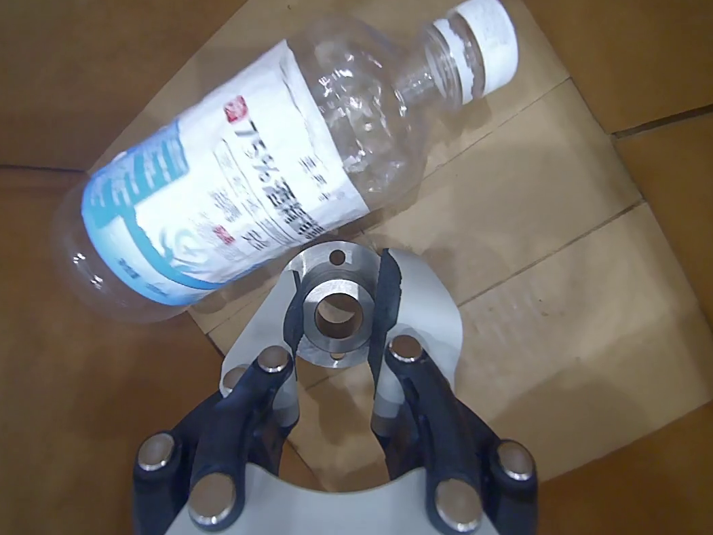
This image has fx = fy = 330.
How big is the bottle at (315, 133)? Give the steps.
Actual size ~ 17.3 cm
Edges: (66, 279), (510, 21)
Apparent size = sqrt((510 - 66)**2 + (279 - 21)**2) = 514 px
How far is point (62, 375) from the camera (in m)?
0.114
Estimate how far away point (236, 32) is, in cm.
14.5
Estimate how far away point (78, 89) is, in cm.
12.9
